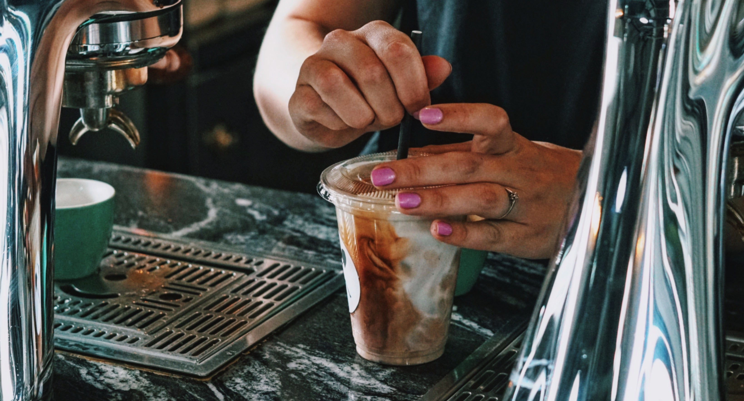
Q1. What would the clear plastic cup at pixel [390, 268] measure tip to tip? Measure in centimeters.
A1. Roughly 13.8cm.

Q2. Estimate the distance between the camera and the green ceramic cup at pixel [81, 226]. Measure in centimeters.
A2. Roughly 86.1cm.

